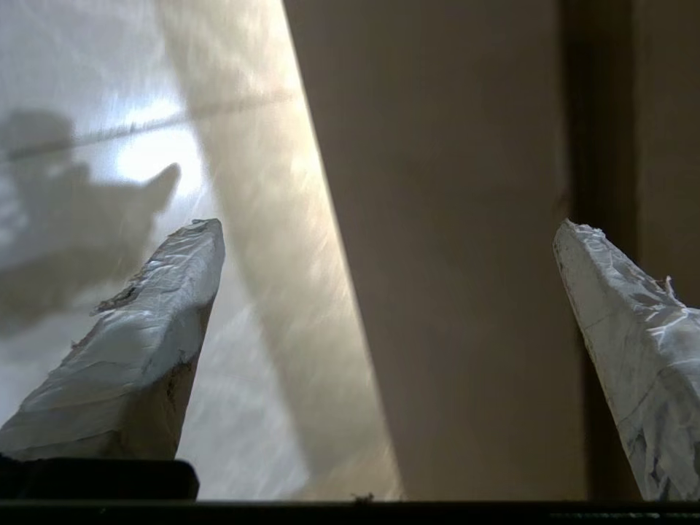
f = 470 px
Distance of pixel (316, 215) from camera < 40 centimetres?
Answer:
no
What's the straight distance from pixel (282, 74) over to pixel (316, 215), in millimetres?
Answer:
179 millimetres or so.
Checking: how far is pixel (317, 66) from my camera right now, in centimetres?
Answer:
Approximately 33.1 centimetres.
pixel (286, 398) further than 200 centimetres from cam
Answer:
no
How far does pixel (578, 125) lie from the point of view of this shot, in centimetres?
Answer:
16.6 centimetres or so.
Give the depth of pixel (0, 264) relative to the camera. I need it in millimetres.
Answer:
The depth is 482 millimetres.
